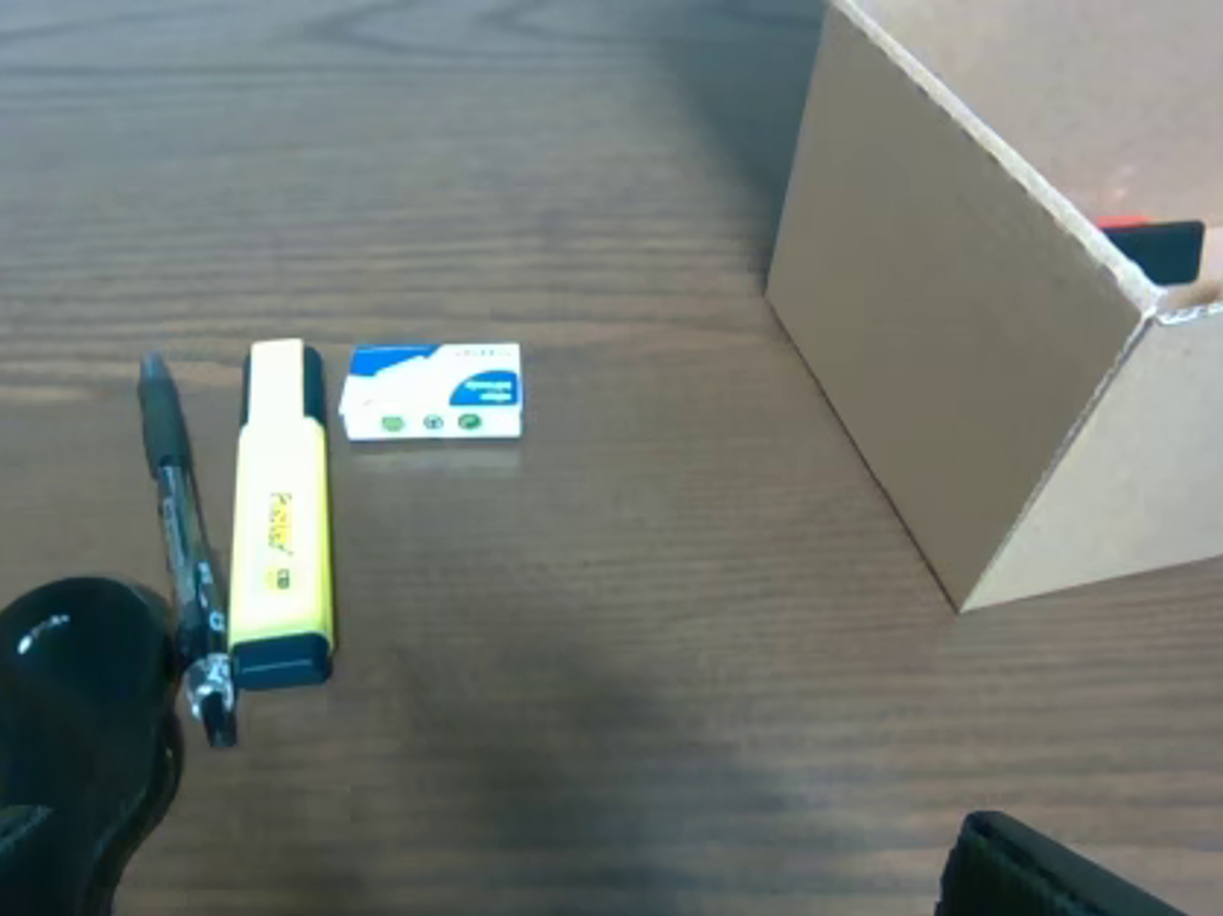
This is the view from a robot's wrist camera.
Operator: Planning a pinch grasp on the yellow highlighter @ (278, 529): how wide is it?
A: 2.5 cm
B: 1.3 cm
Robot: A
